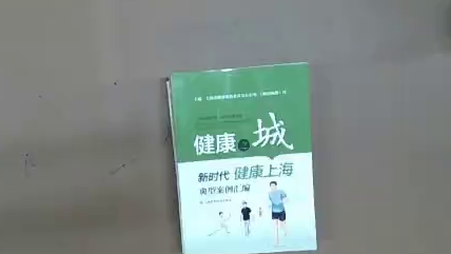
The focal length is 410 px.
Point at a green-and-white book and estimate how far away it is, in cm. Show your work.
Position in the image: (246, 158)
Opposite edges: (174, 164), (312, 156)
Size in the image = sqrt((312 - 174)**2 + (164 - 156)**2) = 138 px
Real size ~ 17.6 cm
Distance = focal length * real size / size in the image = 410 * 17.6 / 138 = 52.3 cm
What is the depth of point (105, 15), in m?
0.54
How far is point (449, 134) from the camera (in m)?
0.56
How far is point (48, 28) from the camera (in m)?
0.54
